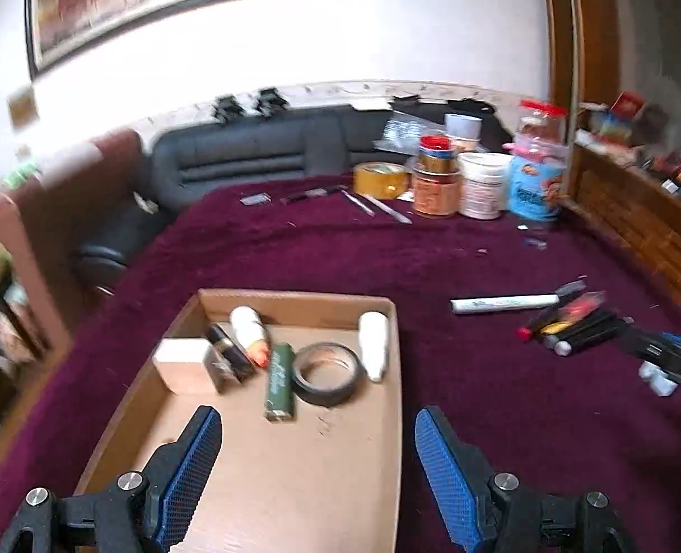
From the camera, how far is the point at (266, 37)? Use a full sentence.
The z-distance from the camera to the point at (266, 37) is 4.5 ft.
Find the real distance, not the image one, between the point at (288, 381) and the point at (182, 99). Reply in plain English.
Straight-line distance, the point at (288, 381) to the point at (182, 99): 5.9 ft.
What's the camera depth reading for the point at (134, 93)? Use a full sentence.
Looking through the camera, the point at (134, 93) is about 4.7 ft away.
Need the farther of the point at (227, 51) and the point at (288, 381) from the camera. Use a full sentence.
From the camera's viewpoint, the farther of the point at (227, 51) and the point at (288, 381) is the point at (227, 51).
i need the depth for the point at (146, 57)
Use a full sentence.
Relative to the camera, the point at (146, 57) sits at a depth of 4.4 ft.
